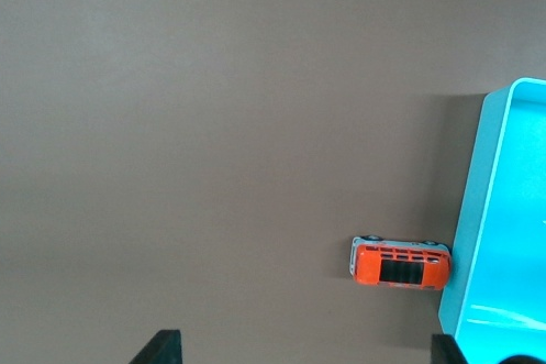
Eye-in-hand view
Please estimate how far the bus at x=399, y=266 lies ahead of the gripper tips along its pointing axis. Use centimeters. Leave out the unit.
32.7

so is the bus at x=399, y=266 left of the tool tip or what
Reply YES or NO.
NO.

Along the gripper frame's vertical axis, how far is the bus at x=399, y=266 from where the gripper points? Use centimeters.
down: 7.2

